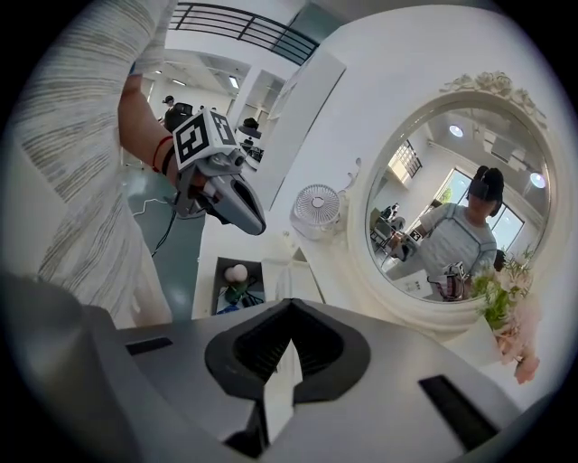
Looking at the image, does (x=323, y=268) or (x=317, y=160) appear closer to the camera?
(x=323, y=268)

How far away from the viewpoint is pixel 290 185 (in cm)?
103.4

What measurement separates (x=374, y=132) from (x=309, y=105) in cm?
69.9

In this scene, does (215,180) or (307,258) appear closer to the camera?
(215,180)

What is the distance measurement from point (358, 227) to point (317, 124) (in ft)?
2.942

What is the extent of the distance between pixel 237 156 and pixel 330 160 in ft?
1.939

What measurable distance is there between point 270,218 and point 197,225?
1.170 metres

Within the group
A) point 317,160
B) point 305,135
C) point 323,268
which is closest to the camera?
point 323,268

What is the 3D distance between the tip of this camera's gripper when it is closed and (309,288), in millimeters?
248

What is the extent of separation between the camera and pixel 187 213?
0.193 metres

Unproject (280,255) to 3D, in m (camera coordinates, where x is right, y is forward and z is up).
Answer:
(-0.041, 0.484, -0.084)

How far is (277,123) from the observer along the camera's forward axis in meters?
0.864

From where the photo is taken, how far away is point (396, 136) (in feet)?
1.018

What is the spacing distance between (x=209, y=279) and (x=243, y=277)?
0.094m

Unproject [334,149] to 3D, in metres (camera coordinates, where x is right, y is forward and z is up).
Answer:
(0.223, 0.628, 0.430)

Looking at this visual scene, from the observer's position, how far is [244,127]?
2.023 meters

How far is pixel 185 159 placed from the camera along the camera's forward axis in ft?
0.447

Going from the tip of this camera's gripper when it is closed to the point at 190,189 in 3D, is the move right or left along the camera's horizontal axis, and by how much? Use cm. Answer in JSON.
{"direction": "left", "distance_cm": 14.6}

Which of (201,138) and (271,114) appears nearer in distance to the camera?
(201,138)

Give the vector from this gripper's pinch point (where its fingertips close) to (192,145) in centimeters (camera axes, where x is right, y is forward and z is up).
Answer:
(-11.7, 2.4, 16.2)

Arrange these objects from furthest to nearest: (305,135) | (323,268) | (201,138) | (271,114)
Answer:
(271,114), (305,135), (323,268), (201,138)

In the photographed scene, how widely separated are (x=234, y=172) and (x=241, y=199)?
55 mm

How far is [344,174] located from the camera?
21.28 inches

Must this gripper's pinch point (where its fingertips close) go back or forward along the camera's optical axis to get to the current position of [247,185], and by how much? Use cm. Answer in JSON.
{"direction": "forward", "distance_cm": 11.8}

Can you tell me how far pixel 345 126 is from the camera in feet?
1.900

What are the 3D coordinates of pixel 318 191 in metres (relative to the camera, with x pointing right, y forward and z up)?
(0.092, 0.453, 0.141)

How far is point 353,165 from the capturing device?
19.68 inches
